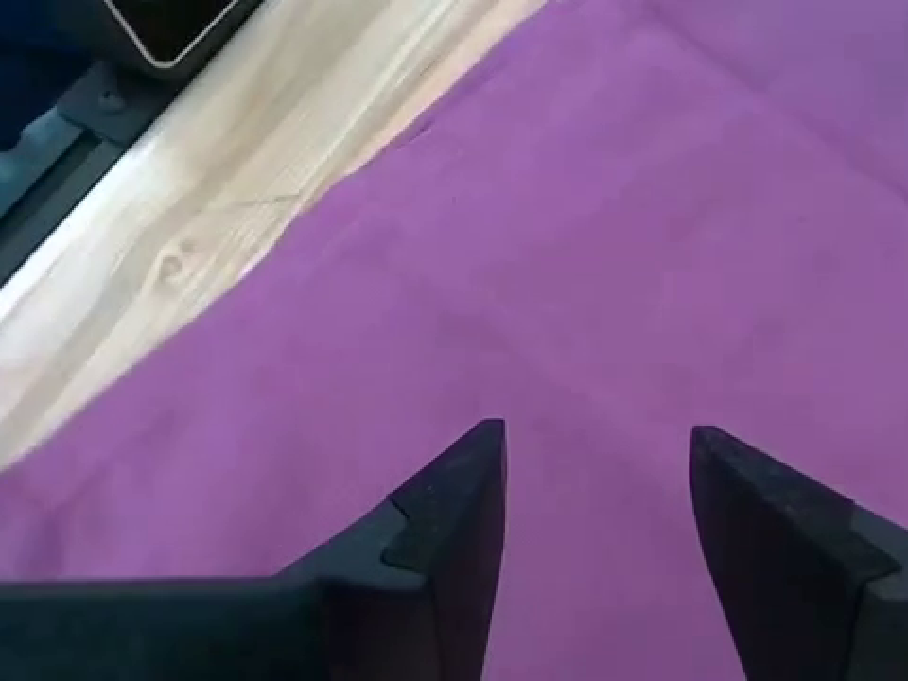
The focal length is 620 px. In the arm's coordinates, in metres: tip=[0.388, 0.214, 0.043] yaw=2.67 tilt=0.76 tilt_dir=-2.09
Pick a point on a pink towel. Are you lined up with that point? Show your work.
Pink towel: at (757, 216)
Spot straight below the gripper: (577, 487)
Gap right in the picture: about 0.053 m
Gap up in the picture: about 0.079 m
Picture right, in the arm's axes = (cos(yaw), sin(yaw)) = (cos(2.67), sin(2.67)) = (-0.891, 0.454)
Picture up, in the arm's axes = (-sin(yaw), cos(yaw)) = (-0.454, -0.891)
Move = gap right * picture right + gap up * picture up = 0.053 * (-0.891, 0.454) + 0.079 * (-0.454, -0.891) = (-0.083, -0.046) m
Target = tip + move = (0.388, 0.214) + (-0.083, -0.046) = (0.305, 0.168) m
Length of the move = sqrt((-0.083)^2 + (-0.046)^2) = 0.095 m
Lined up (within 0.02 m)? 0.095 >= 0.02, so no
